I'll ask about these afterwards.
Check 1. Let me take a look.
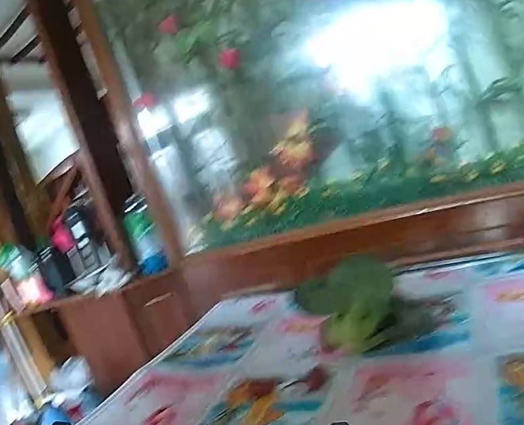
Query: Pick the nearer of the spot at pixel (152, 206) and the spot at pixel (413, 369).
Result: The spot at pixel (413, 369)
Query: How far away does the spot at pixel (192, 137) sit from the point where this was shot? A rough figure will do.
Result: Approx. 153cm
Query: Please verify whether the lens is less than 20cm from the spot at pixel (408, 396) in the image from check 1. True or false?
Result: False
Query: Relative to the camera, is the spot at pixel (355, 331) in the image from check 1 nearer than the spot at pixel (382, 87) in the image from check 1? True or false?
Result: True
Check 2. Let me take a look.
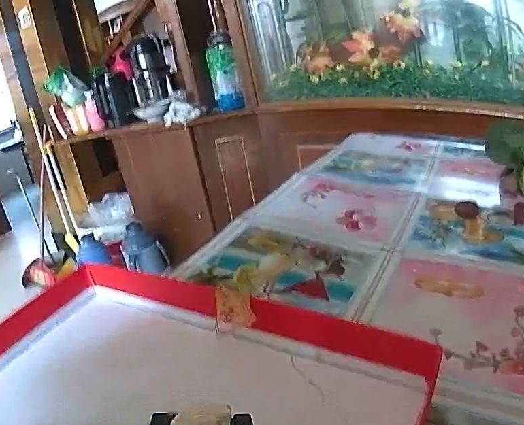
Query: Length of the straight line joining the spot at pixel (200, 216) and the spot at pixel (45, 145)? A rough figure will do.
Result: Approx. 91cm
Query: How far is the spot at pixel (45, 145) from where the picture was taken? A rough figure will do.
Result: Approx. 186cm
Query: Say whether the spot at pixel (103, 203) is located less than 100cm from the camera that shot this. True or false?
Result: False
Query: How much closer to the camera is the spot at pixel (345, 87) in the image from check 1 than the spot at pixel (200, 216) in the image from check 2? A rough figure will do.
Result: 31cm
